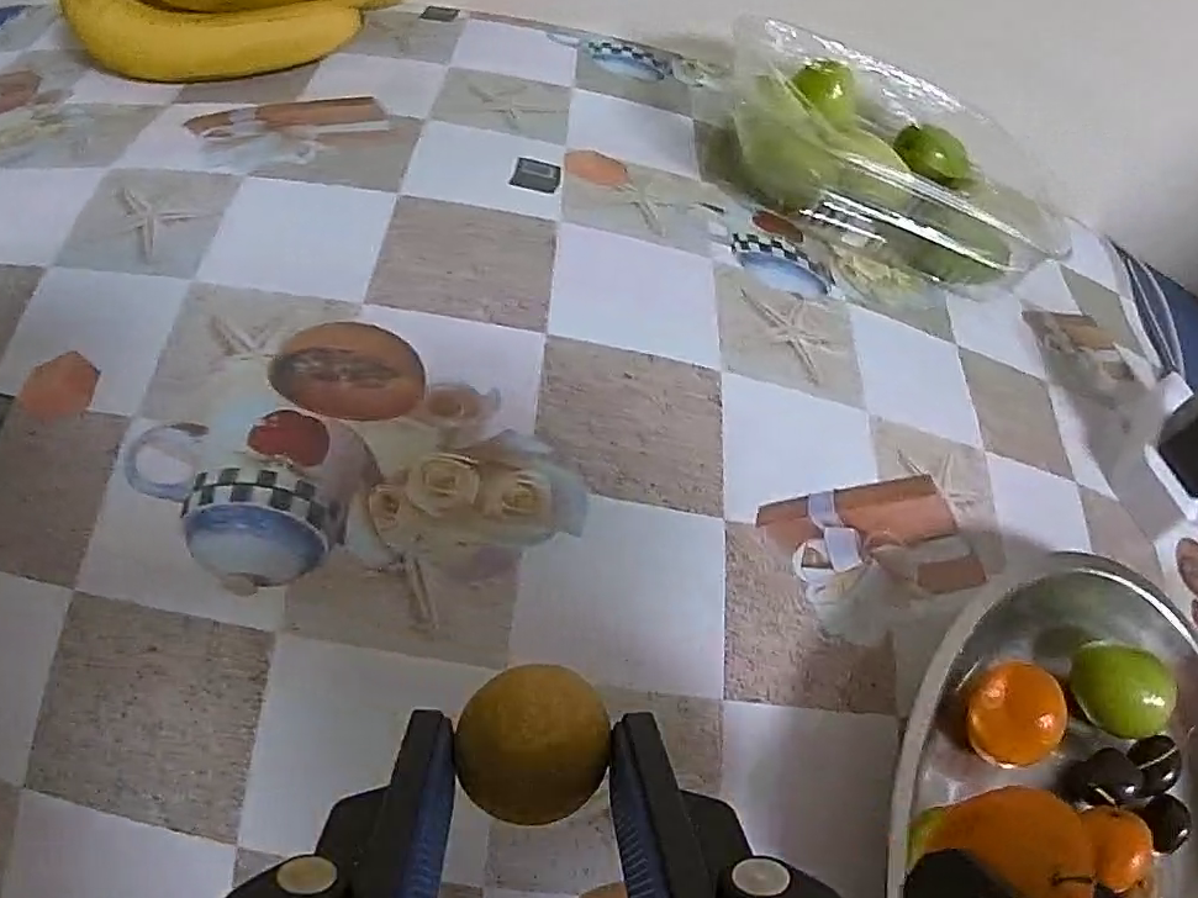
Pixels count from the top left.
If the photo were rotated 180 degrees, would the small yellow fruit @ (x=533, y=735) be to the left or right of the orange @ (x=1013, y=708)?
Right.
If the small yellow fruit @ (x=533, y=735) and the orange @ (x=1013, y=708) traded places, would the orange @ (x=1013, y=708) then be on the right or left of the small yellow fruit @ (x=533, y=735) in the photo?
Left.
